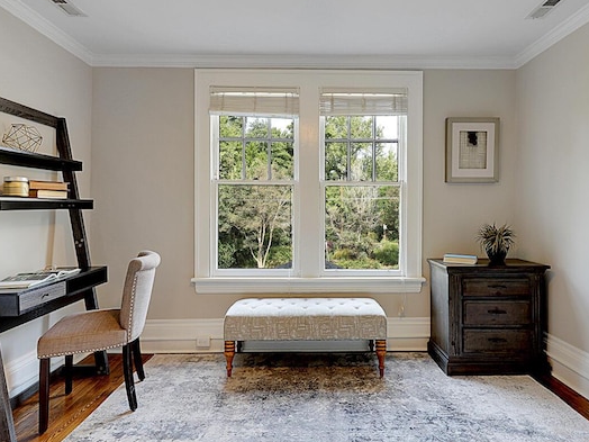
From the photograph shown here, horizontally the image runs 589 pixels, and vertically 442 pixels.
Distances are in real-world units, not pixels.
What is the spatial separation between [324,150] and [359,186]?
1.53 feet

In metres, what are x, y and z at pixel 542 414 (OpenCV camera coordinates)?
(1.55, 1.20, 2.66)

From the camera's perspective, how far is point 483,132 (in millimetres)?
3793

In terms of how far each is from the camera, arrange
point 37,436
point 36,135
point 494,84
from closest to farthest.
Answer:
point 37,436
point 36,135
point 494,84

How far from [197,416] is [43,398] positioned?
88 centimetres

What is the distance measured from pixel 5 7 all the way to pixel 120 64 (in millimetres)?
1119

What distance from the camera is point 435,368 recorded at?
3.44 meters

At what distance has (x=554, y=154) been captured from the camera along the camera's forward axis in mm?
3215

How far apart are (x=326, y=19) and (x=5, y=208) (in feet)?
7.73

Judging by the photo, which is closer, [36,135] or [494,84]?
[36,135]

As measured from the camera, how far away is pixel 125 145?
12.7 feet

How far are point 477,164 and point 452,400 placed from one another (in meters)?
2.05

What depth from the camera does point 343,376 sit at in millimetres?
3312

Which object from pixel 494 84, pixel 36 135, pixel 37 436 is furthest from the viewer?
pixel 494 84

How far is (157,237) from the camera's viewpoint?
3.91 m

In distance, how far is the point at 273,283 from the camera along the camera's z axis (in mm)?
3873

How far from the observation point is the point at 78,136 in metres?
3.69

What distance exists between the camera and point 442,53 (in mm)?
3663

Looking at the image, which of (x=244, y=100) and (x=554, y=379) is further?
(x=244, y=100)

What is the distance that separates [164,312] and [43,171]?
155cm

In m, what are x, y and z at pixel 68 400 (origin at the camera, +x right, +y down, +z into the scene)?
(-1.51, 1.20, 2.95)

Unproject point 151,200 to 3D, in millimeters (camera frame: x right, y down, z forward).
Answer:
(-1294, -186, 3895)

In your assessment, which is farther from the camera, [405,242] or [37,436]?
[405,242]
